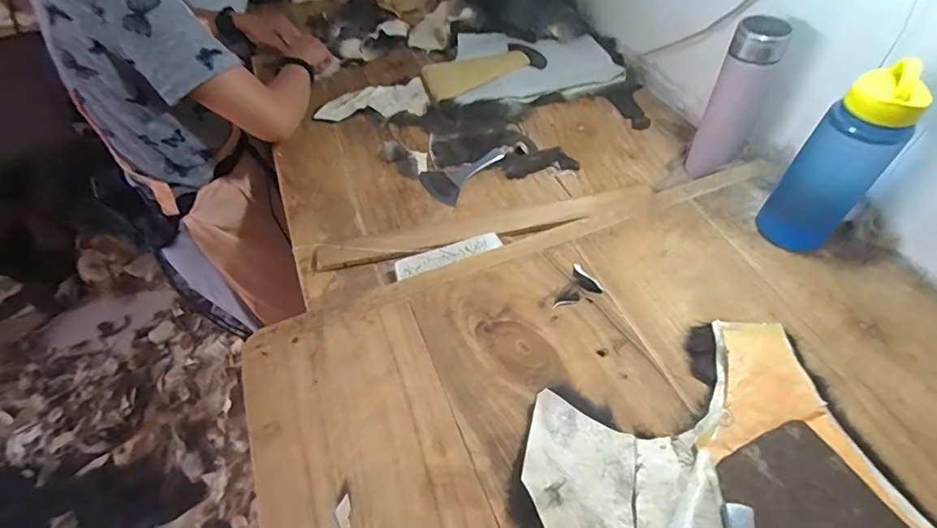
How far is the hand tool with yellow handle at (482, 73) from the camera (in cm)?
95.6
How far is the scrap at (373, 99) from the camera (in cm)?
91.8
